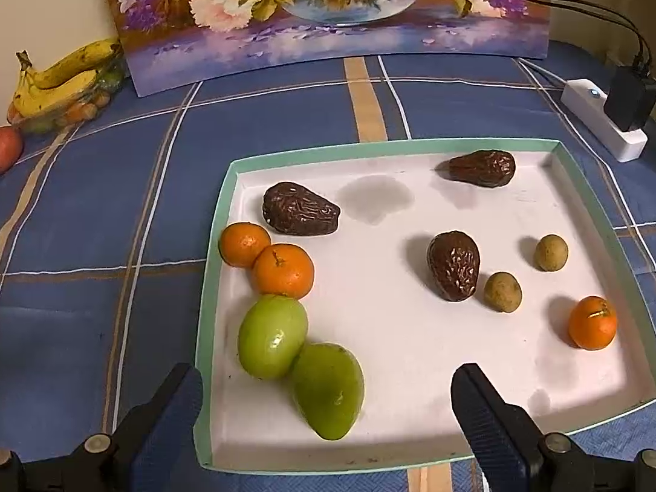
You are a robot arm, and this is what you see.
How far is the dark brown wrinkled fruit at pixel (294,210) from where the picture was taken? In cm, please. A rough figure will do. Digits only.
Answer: 25
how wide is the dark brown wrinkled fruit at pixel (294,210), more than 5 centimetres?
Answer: No
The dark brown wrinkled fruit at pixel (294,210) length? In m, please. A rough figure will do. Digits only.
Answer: 0.05
